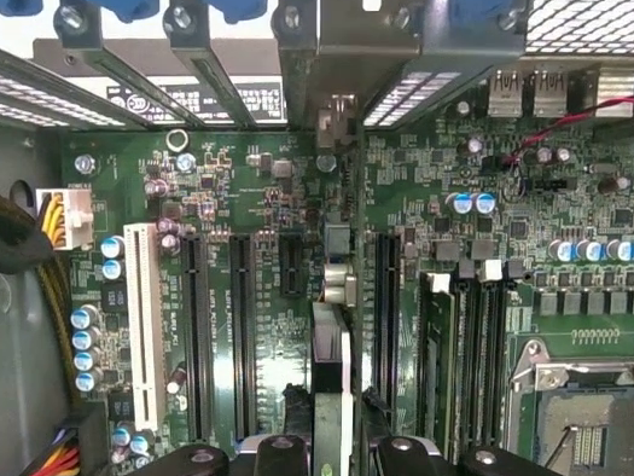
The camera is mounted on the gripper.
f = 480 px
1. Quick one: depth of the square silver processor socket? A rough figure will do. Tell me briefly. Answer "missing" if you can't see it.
Maybe 21 centimetres.
